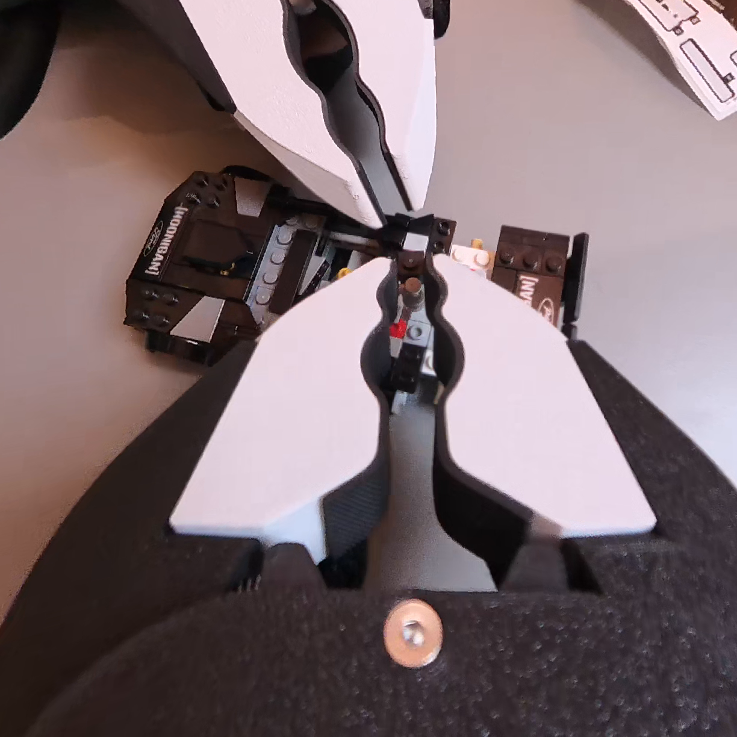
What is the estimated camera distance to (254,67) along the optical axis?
5.30 inches

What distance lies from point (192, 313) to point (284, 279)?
0.113ft

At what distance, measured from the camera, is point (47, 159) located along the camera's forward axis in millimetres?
237

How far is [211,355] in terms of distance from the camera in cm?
18.0

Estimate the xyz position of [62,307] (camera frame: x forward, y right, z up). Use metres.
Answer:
(0.218, -0.129, 0.029)

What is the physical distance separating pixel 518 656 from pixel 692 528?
1.20 inches

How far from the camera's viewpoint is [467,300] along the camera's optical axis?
105 mm

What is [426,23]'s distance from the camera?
126 mm

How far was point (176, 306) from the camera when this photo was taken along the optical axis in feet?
0.585

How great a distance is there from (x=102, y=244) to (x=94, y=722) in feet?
0.700

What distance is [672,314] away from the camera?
171mm

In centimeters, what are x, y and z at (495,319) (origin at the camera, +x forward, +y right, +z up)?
(9.9, 2.7, 1.1)

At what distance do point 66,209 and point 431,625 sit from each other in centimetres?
24.8

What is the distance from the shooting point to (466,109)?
0.667 feet

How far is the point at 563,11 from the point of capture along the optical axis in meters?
0.204

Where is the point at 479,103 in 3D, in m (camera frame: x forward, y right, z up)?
(0.203, 0.051, 0.123)
